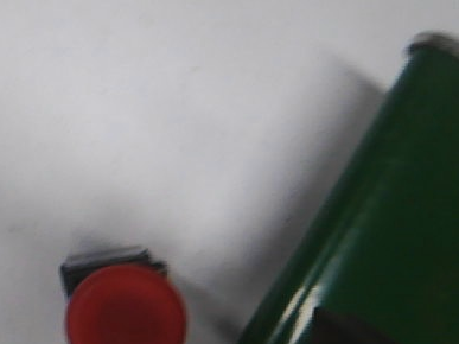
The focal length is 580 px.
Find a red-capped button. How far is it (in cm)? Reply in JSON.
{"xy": [126, 312], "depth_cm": 18.2}
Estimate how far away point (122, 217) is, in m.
0.257
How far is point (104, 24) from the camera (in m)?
0.251
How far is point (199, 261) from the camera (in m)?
0.263
